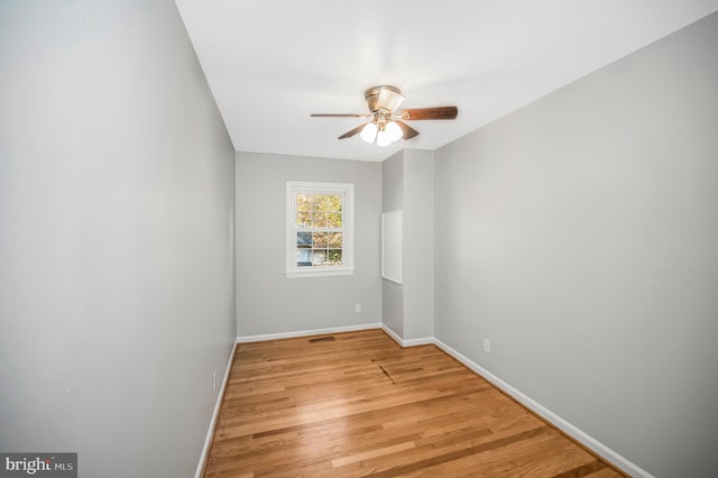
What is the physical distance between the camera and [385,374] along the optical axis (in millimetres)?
3043

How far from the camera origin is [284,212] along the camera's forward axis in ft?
13.1

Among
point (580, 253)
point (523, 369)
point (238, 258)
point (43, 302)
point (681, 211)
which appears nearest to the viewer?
point (43, 302)

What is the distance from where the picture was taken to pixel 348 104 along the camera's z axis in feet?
7.93

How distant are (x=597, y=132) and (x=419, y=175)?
6.57 ft

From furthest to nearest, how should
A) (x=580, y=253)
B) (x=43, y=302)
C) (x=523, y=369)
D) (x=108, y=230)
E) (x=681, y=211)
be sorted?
1. (x=523, y=369)
2. (x=580, y=253)
3. (x=681, y=211)
4. (x=108, y=230)
5. (x=43, y=302)

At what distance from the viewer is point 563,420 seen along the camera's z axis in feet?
7.10

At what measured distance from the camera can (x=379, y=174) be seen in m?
4.38

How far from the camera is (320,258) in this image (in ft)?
14.0

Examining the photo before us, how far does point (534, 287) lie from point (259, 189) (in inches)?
134

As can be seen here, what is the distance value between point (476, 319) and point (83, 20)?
11.1ft

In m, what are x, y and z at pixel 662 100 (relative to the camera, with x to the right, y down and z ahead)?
(1.73, -0.79, 1.62)

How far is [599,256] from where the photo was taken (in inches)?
76.3

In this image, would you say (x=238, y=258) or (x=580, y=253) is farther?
(x=238, y=258)

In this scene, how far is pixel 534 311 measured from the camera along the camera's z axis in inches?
95.3

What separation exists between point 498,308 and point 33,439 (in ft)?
9.94

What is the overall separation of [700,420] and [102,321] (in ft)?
8.74

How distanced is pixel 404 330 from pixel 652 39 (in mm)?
3322

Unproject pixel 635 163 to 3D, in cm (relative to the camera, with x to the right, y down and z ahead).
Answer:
(170, -47, 175)

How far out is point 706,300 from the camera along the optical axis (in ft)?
4.81

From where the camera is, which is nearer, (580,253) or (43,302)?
(43,302)

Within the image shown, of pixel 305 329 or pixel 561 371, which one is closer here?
pixel 561 371

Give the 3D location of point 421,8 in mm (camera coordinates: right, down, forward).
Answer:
(304, -1126, 1390)
